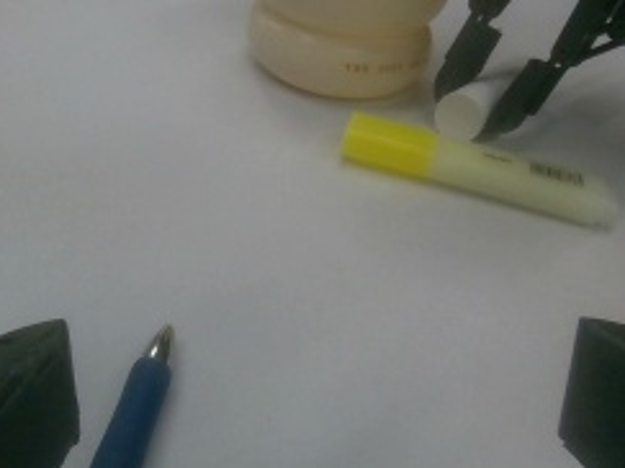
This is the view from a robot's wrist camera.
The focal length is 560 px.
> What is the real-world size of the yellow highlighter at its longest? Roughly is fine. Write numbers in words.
one hundred nineteen millimetres
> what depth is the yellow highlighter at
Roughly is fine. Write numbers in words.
two hundred forty-five millimetres
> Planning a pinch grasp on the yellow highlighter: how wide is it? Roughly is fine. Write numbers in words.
twenty millimetres
